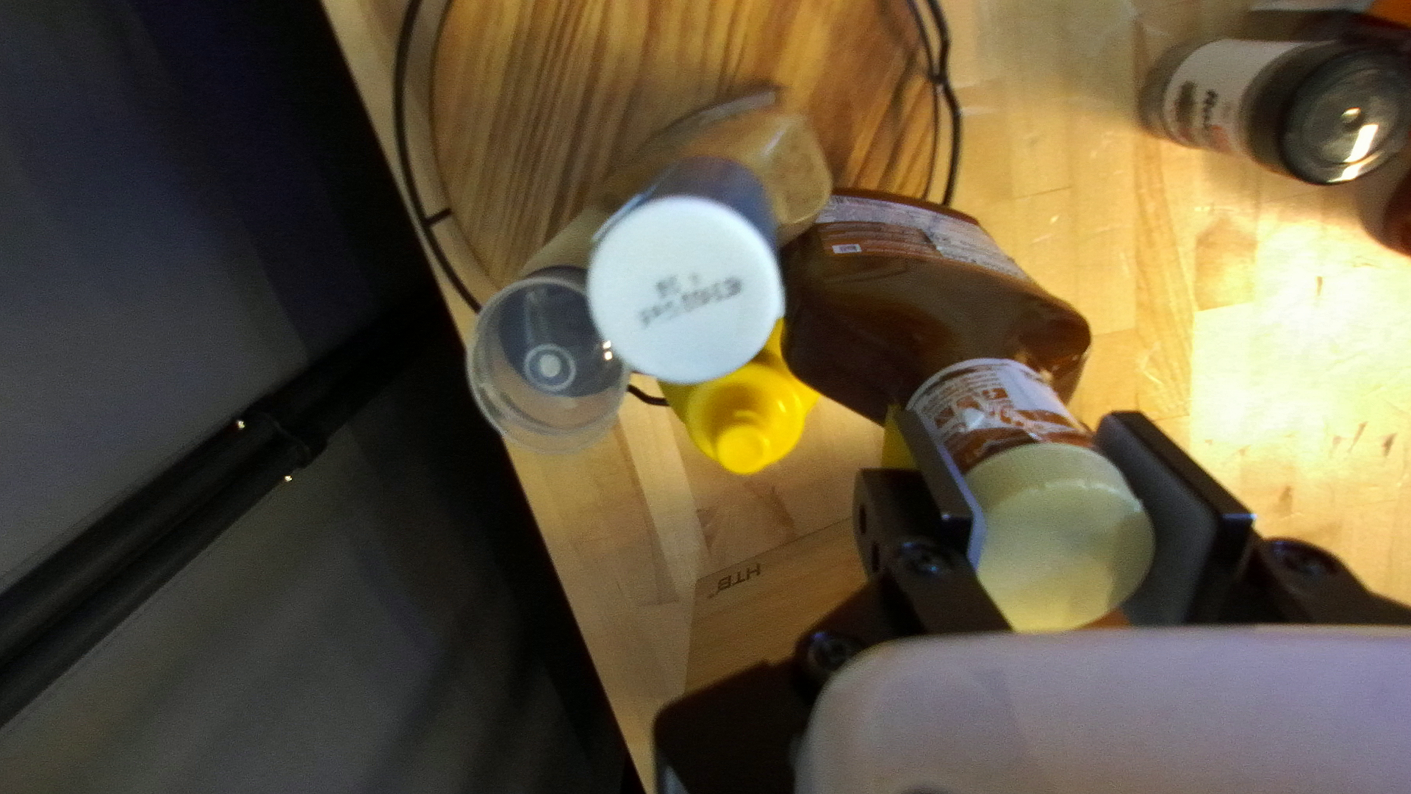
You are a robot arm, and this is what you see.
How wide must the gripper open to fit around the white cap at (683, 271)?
0.041 metres

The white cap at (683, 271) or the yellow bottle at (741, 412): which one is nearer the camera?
The white cap

